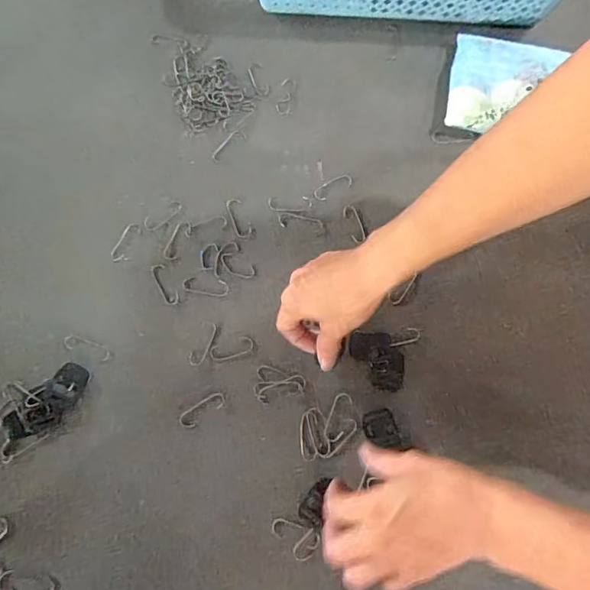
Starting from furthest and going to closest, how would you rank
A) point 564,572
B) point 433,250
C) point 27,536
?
point 27,536 > point 433,250 > point 564,572

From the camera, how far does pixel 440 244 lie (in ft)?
1.09

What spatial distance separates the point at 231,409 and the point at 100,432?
0.387ft

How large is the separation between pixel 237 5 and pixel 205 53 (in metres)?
0.08

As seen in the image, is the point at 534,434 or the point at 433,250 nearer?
the point at 433,250

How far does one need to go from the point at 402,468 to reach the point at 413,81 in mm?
412

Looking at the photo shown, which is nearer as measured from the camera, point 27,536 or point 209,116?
point 27,536

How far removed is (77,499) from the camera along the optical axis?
41.8cm

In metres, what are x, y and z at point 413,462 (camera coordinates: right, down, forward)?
(0.082, 0.116, 0.334)

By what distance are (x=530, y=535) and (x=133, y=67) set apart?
0.56 m

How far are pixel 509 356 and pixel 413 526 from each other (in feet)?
0.71

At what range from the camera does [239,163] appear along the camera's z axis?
1.644 ft

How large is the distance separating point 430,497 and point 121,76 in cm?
50.5

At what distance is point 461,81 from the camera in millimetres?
502

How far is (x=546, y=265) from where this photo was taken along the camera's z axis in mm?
463

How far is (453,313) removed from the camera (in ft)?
1.51

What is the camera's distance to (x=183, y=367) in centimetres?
44.4

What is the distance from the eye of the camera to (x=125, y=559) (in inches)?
15.79

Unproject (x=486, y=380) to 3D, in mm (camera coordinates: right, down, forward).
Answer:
(179, 80, 451)

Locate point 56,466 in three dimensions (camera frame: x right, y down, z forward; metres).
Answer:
(-0.210, 0.151, 0.425)

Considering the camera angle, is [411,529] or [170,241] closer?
[411,529]

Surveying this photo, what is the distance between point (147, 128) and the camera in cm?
50.7

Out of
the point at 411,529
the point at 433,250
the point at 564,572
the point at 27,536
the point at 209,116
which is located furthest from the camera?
the point at 209,116
